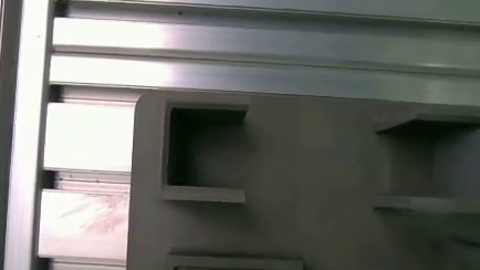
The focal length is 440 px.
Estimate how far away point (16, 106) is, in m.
0.202
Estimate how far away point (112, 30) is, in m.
0.205
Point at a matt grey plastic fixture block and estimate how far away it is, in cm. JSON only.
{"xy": [444, 158], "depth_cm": 18.5}
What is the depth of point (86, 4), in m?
0.206
